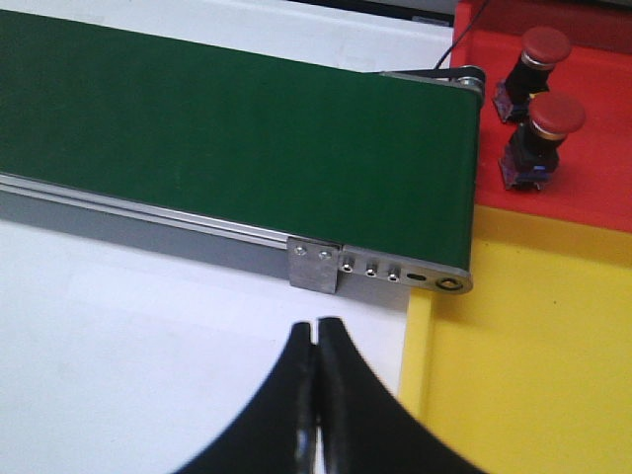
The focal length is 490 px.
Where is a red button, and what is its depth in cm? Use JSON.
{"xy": [545, 44], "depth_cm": 38.1}
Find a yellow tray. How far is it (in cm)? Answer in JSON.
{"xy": [516, 369], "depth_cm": 32.5}
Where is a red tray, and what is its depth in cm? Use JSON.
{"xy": [589, 190], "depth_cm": 40.1}
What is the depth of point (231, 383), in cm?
32.0
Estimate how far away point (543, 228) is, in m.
0.357
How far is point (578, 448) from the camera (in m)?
0.301
